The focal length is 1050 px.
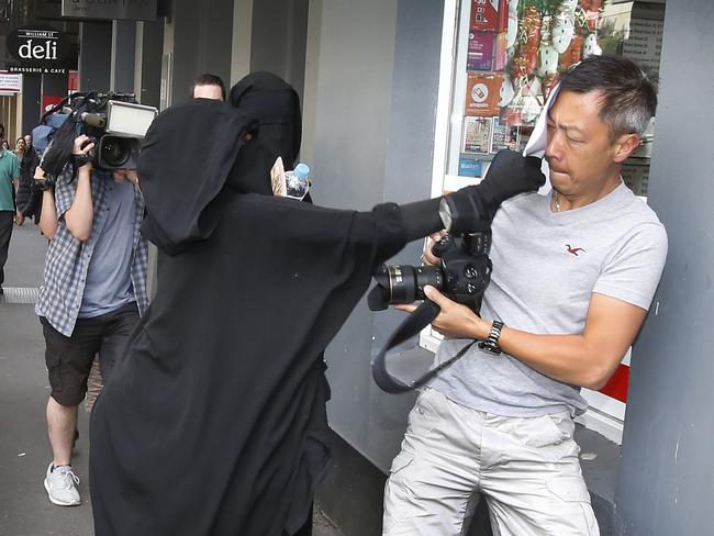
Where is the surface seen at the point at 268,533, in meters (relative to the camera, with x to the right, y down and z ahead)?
(-0.23, 0.69, 2.72)

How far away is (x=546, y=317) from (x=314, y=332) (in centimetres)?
57

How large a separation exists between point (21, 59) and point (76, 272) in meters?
12.9

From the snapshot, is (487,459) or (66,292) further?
(66,292)

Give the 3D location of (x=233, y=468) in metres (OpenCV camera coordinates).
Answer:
(-0.31, 0.50, 2.62)

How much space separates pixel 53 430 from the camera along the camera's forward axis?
5.10 m

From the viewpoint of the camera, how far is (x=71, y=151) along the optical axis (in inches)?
184

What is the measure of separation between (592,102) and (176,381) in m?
1.21

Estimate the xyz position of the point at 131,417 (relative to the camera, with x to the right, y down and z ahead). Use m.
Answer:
(-0.59, 0.39, 2.71)

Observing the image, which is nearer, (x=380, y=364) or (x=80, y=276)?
(x=380, y=364)

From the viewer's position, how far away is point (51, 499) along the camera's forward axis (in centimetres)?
512

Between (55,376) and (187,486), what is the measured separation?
8.20 ft

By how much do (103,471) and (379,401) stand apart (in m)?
1.90

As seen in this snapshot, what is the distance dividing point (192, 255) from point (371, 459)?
229 centimetres

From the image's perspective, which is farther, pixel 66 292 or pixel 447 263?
pixel 66 292

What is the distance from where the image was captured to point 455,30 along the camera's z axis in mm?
4316

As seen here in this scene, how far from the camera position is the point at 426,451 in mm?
2746

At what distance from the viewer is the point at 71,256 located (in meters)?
4.80

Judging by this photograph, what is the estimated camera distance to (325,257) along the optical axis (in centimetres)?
253

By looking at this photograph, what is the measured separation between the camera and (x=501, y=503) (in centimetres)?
266

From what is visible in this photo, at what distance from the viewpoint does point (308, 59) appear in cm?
656
